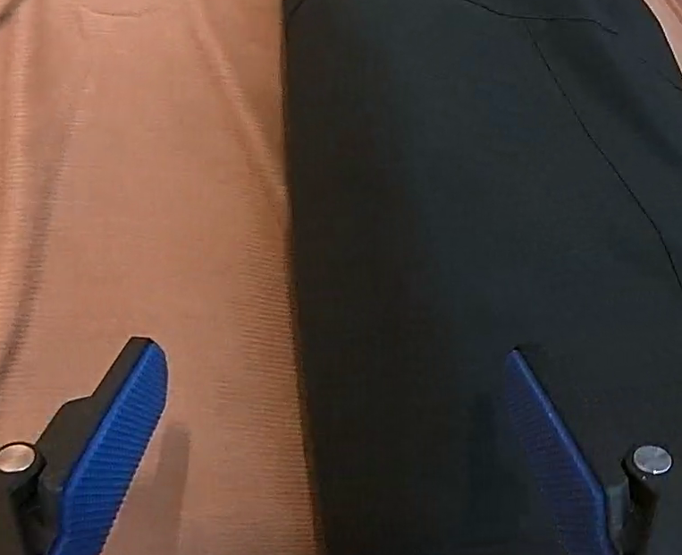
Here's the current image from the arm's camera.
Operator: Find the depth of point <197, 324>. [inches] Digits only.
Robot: 6.6
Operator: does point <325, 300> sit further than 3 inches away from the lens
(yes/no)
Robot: Yes
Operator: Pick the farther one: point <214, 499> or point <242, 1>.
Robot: point <242, 1>
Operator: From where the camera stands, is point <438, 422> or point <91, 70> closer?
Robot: point <438, 422>
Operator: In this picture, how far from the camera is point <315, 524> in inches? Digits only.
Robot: 6.6
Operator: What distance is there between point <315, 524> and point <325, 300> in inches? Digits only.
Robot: 3.0
